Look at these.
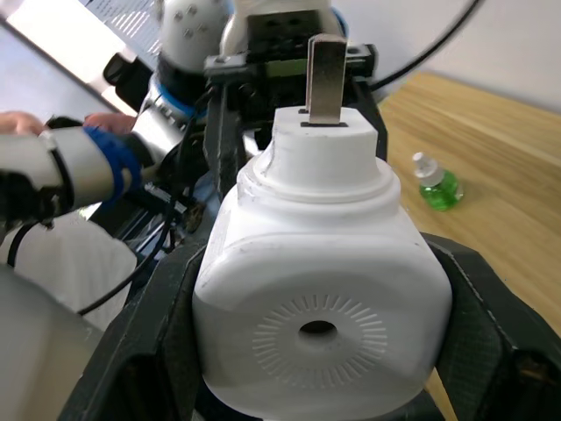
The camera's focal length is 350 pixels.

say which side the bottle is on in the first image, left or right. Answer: right
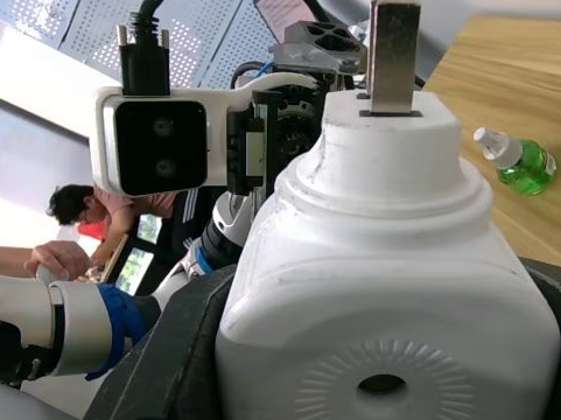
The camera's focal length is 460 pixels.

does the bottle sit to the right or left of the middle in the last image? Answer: right
